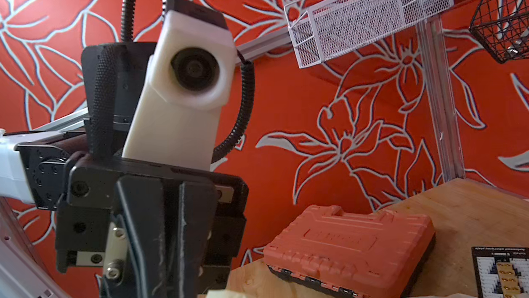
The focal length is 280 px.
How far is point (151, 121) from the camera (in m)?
0.147
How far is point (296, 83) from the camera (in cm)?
64.9
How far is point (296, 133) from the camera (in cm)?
67.3
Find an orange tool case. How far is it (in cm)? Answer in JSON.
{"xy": [357, 257], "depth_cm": 46.1}
